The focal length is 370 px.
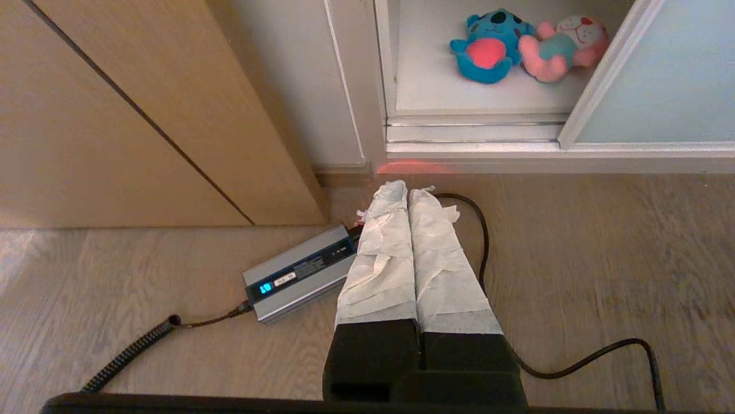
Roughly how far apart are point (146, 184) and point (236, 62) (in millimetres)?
367

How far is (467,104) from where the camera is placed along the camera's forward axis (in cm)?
80.0

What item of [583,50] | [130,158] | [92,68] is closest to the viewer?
[92,68]

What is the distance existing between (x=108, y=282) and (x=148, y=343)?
198 mm

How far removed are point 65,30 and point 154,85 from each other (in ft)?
0.286

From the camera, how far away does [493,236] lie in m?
0.757

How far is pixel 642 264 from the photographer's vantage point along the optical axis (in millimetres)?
703

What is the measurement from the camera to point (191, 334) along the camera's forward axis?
2.437 ft

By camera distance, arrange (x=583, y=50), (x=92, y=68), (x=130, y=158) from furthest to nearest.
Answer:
(x=583, y=50), (x=130, y=158), (x=92, y=68)

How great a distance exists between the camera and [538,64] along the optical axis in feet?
2.492

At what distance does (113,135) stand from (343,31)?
1.146 ft

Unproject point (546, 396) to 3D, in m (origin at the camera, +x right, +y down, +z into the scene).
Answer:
(0.307, 0.317, 0.628)

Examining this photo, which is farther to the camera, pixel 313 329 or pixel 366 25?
pixel 313 329

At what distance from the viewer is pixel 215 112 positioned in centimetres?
46.7

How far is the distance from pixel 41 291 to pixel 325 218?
2.166 ft

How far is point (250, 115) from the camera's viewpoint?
18.48 inches

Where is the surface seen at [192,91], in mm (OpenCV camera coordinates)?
(-203, -138, 432)

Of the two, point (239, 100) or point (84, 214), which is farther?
point (84, 214)

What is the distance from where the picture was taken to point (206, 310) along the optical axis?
29.90 inches

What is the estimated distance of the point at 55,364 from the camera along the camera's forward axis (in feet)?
2.468

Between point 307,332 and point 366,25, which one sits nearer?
point 366,25

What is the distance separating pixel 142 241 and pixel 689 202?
1.167 m

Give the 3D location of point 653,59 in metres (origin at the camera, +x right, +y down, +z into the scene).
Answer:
(0.428, -0.224, 0.551)
